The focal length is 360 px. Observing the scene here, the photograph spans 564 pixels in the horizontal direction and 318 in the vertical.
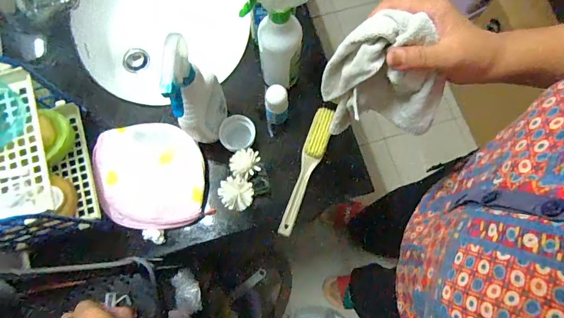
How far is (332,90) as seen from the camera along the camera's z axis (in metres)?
0.40

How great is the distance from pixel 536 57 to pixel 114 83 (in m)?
0.81

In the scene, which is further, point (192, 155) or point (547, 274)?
point (192, 155)

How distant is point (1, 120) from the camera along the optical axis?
19.05 inches

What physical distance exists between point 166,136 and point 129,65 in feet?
1.10

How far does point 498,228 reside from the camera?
253mm

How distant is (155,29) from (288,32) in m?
0.47

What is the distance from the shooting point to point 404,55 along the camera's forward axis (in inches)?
12.07

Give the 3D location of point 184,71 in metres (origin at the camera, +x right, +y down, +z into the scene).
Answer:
(-0.114, -0.102, 0.418)

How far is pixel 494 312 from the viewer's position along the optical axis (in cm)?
22.4

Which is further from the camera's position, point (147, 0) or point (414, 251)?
point (147, 0)

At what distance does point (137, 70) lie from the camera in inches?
33.83

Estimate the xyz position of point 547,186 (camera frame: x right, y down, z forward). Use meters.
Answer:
(0.179, 0.018, 0.241)

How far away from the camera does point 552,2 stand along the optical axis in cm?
105.2

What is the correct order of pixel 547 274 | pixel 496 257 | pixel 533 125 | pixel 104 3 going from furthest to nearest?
pixel 104 3, pixel 533 125, pixel 496 257, pixel 547 274

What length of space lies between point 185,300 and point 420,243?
469 mm

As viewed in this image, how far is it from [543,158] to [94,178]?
0.61 meters

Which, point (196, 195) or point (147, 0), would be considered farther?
point (147, 0)

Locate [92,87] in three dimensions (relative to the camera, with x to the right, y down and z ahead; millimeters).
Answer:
(-369, -139, 699)

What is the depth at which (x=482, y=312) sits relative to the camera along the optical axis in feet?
0.76

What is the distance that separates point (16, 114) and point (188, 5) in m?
0.49

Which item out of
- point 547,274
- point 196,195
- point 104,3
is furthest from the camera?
point 104,3

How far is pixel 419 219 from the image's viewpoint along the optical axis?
0.49 m
